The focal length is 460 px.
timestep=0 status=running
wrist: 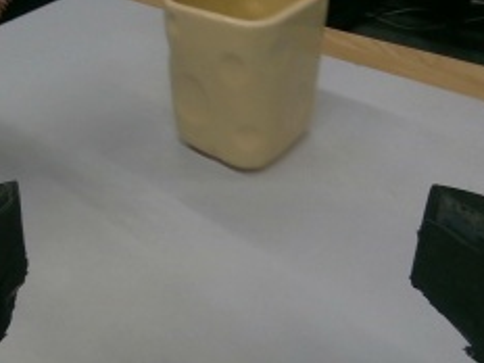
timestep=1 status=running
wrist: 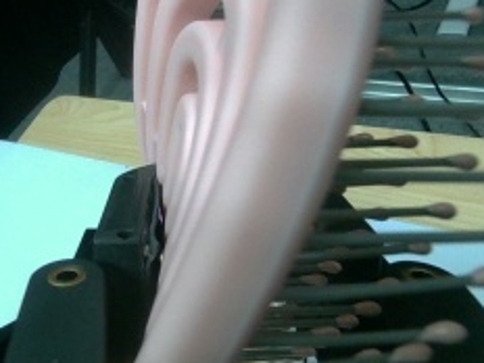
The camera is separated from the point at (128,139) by 46.8cm.
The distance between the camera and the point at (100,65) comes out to 155.5cm.
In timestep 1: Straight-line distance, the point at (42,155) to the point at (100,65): 119.3cm.
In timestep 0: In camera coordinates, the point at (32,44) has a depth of 48.2cm.
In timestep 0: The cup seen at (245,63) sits 26.1cm from the camera.
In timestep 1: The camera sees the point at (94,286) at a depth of 6.8cm.
